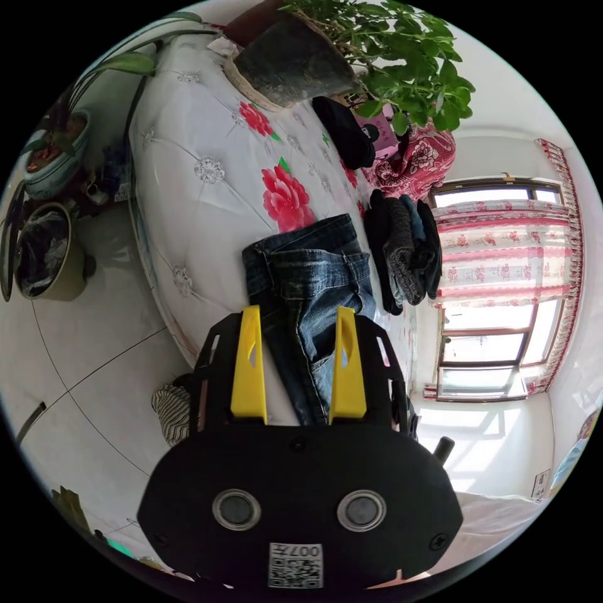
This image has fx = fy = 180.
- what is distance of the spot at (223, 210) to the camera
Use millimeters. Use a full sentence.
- Measured from the camera, the spot at (223, 210) is 153 mm away.
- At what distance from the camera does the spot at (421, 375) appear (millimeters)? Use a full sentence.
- The spot at (421, 375) has a depth from the camera of 2347 mm.
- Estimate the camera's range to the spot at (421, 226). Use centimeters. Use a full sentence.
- From the lens, the spot at (421, 226) is about 48.2 cm away.
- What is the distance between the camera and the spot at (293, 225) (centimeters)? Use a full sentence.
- The range from the camera to the spot at (293, 225) is 24.6 cm.
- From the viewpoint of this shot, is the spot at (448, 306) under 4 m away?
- Yes
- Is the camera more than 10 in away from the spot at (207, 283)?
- No
